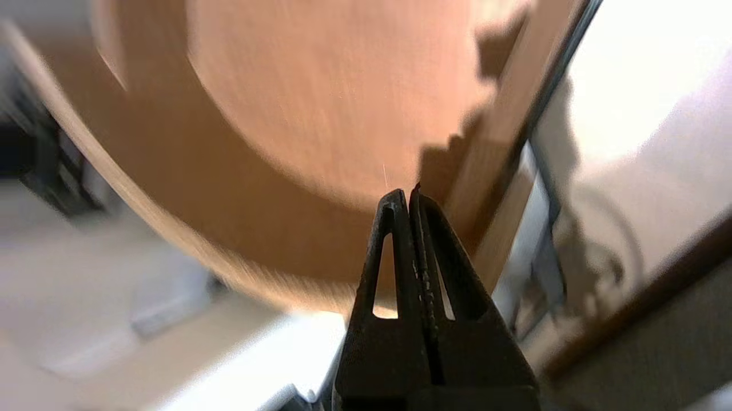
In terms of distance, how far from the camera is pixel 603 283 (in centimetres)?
66.0

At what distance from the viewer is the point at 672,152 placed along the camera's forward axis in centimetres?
55.2

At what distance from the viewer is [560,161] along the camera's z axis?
2.072 ft

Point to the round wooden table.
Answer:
(297,103)

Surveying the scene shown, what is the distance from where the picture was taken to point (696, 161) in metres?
0.541

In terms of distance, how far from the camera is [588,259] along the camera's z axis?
0.660 meters

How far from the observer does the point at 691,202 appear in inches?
21.97
